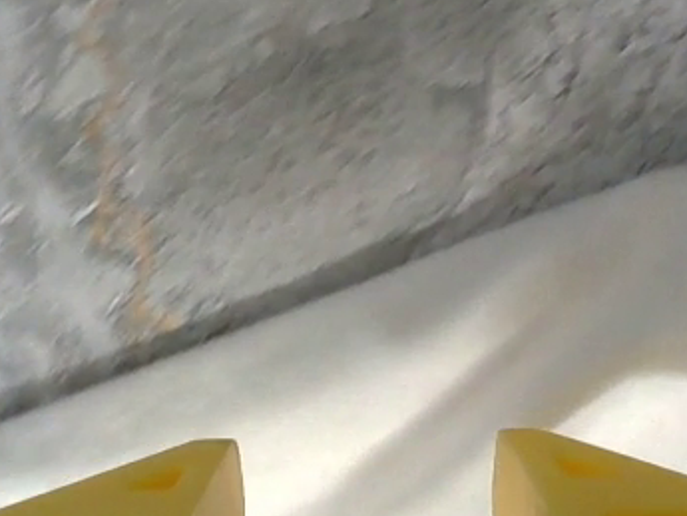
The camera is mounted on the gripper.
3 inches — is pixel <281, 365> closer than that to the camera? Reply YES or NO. NO
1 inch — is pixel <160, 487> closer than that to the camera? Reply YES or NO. NO
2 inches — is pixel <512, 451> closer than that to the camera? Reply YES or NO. NO
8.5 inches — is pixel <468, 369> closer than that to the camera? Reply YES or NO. YES
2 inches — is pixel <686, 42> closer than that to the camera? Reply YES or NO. NO
